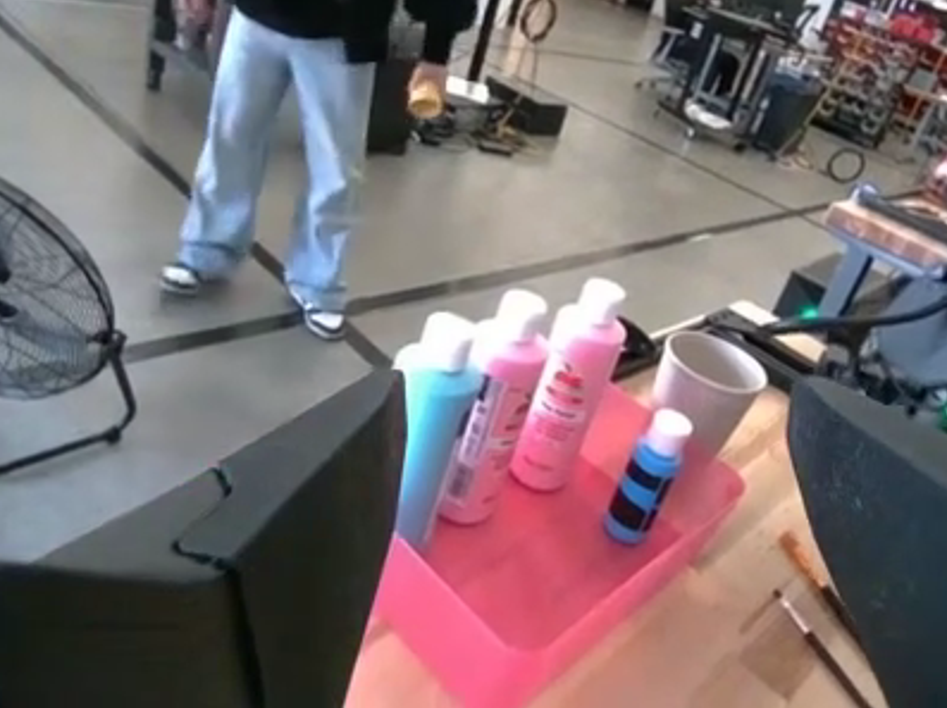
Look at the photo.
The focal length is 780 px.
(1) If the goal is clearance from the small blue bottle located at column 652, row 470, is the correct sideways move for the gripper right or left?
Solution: left
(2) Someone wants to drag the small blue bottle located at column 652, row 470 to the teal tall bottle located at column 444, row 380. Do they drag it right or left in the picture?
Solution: left
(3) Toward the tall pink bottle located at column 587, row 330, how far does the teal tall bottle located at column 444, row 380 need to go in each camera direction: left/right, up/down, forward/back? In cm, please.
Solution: right by 8.5, then up by 2.1, then forward by 10.4
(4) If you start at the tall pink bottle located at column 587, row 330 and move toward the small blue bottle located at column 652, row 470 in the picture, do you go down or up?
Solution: down
